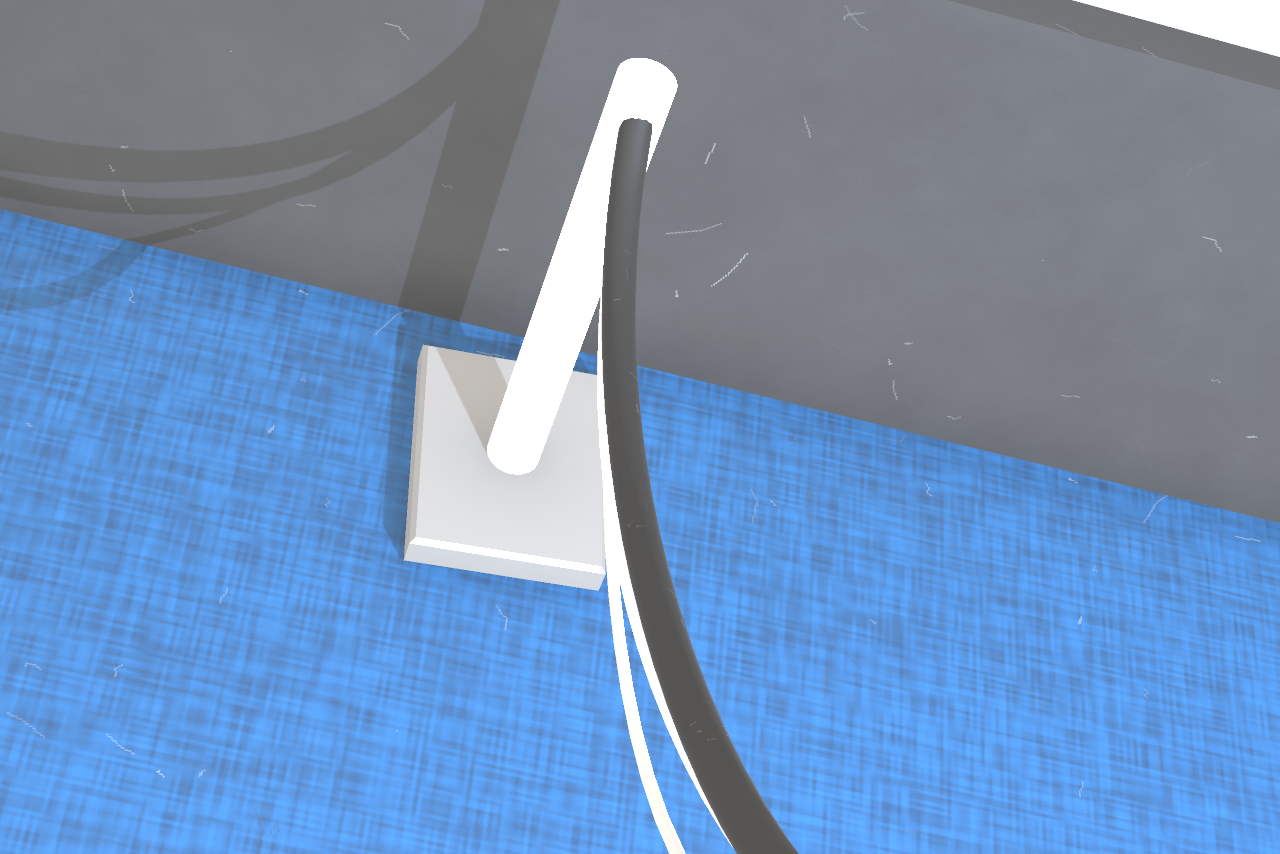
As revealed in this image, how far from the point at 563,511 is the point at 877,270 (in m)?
0.16

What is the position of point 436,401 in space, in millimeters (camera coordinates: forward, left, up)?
(1005, 82, 10)

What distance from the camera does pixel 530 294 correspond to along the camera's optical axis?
1.04 meters

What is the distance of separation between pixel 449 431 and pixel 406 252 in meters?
0.08

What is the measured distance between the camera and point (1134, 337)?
1.03m

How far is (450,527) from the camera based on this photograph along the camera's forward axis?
96.6 cm

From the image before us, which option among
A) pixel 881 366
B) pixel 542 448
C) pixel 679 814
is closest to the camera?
pixel 679 814

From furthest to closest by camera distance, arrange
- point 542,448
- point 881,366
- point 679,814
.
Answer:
point 881,366 > point 542,448 > point 679,814

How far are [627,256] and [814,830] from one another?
24.3 centimetres

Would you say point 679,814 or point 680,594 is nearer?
point 679,814

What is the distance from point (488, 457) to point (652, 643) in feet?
1.08

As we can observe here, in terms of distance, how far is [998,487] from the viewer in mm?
1078

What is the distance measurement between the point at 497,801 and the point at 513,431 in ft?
0.49

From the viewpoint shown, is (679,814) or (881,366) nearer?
(679,814)

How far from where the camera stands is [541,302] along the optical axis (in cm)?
92.7

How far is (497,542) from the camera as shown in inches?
38.09

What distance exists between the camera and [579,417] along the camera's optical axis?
1.02 m

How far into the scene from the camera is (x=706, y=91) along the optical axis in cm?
95.2

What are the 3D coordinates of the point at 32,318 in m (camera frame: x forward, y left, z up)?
(0.997, 0.242, 0.043)

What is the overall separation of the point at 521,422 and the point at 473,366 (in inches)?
2.47

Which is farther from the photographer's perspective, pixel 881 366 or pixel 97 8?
pixel 881 366

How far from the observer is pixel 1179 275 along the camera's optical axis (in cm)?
100.3

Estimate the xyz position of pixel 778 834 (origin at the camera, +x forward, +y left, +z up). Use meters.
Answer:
(0.549, -0.030, -0.089)
